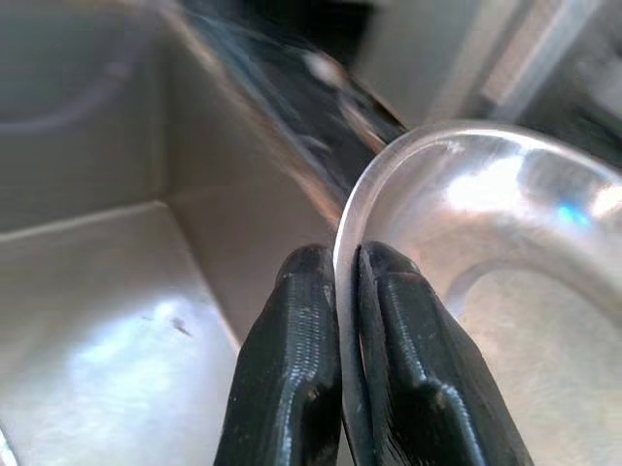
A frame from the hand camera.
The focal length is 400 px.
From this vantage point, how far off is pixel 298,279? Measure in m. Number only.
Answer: 0.074
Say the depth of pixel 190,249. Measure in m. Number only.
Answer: 0.421
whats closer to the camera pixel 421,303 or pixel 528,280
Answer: pixel 421,303
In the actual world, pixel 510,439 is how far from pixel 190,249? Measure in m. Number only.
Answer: 0.400
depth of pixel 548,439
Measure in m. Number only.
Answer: 0.118
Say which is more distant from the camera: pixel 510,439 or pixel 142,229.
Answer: pixel 142,229
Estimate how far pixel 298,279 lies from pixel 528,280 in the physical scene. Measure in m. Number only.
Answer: 0.127
